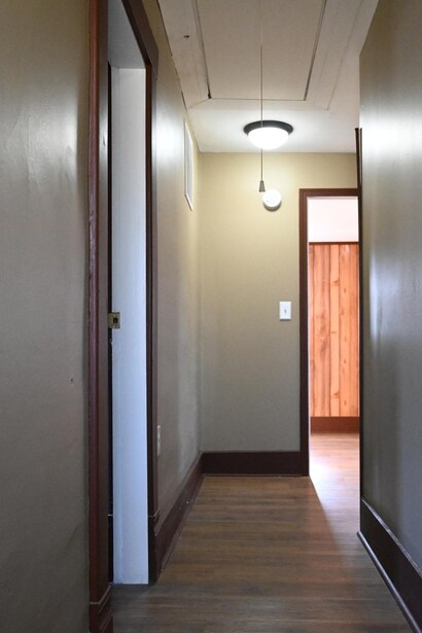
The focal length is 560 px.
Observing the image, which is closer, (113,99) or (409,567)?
(409,567)

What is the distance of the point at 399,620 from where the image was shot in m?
1.78

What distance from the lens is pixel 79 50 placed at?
140cm

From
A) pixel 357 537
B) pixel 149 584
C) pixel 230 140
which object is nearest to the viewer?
pixel 149 584

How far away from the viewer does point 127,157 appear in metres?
2.23

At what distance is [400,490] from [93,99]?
160cm

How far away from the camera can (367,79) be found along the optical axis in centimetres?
259

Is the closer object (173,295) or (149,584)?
(149,584)

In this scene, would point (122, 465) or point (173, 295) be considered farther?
point (173, 295)

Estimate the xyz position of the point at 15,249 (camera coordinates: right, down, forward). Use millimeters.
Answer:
(-338, -115, 1004)

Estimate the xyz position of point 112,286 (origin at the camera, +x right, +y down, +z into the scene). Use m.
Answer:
(-0.38, -0.11, 2.23)

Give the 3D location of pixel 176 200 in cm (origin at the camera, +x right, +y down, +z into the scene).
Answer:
(-18, -62, 306)

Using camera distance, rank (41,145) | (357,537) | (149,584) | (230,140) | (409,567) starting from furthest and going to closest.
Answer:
(230,140)
(357,537)
(149,584)
(409,567)
(41,145)

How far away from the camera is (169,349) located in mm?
2775

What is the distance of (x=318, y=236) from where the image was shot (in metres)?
6.12

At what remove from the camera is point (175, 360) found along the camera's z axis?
9.71ft

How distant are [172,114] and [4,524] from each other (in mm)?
2421

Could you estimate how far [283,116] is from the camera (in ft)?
11.9

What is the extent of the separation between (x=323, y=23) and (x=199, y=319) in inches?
84.5

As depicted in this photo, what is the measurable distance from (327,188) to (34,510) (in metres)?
3.64

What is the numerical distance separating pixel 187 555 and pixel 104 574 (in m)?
1.08

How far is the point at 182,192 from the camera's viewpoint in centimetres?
330

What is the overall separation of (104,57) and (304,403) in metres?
3.02
